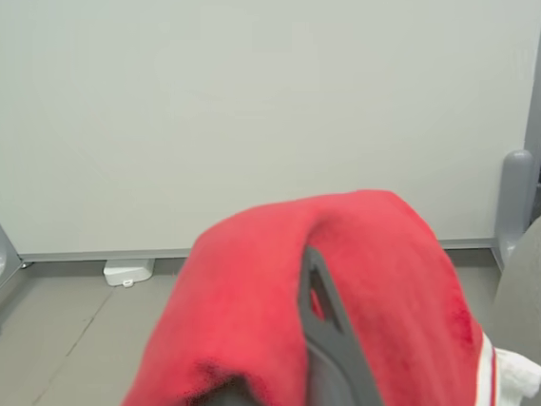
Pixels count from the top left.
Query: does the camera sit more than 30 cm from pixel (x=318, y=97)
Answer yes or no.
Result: yes
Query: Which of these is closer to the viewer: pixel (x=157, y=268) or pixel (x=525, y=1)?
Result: pixel (x=525, y=1)
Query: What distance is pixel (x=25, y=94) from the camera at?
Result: 74.9 cm
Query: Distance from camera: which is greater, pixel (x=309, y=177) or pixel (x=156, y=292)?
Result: pixel (x=156, y=292)
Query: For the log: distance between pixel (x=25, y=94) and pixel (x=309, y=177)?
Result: 46.4 cm
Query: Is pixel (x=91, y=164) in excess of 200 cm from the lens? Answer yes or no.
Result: no
